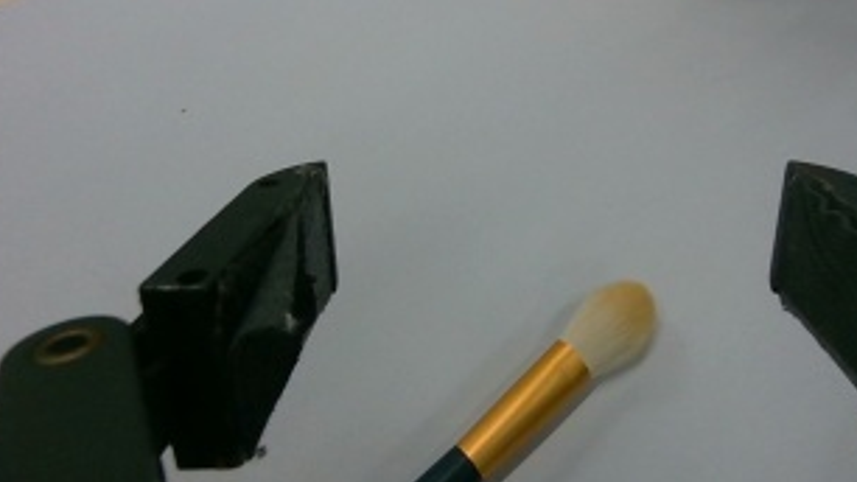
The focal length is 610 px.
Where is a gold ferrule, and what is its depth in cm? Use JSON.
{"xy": [544, 390], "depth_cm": 18.8}
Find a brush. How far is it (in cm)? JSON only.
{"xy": [603, 340], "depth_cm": 19.5}
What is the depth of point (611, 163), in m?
0.267
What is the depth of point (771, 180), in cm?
26.0
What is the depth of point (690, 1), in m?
0.352
